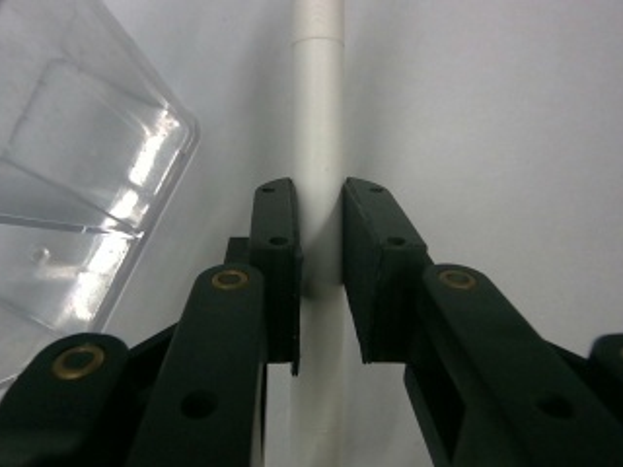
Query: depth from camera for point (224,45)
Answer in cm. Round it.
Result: It's about 14cm away.
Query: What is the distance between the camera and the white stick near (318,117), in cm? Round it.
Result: It's about 9cm away.
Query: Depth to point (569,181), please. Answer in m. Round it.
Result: It's 0.14m away.
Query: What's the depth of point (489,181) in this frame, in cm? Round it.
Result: Looks like 14cm.
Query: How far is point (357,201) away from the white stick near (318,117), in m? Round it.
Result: I get 0.02m.
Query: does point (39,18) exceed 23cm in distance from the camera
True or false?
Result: False
